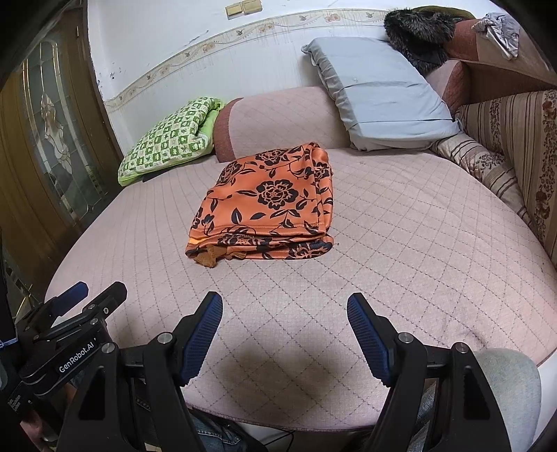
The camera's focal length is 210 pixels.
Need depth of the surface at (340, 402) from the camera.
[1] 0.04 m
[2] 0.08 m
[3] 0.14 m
3
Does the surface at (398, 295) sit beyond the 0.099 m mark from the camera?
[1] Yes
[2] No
1
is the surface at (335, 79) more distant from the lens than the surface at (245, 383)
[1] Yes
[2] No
1
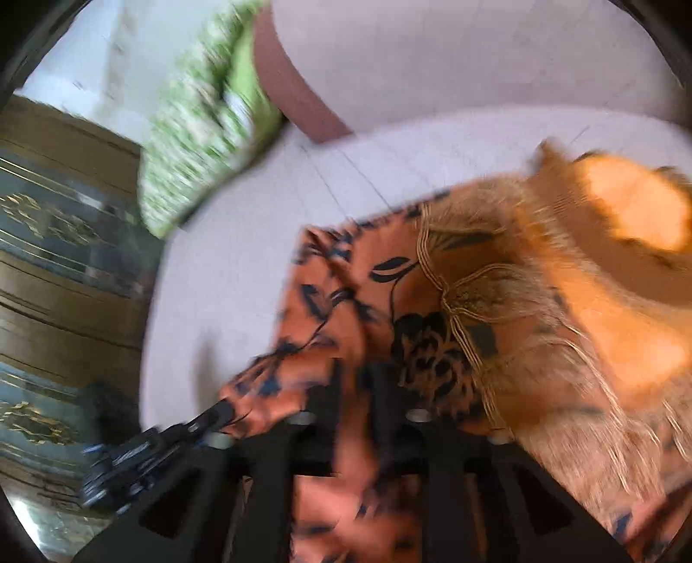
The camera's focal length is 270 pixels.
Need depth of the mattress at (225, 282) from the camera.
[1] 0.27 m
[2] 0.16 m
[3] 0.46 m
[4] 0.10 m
1
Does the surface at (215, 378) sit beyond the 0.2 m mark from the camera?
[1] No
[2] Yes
2
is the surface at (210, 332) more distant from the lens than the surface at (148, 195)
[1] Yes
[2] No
2
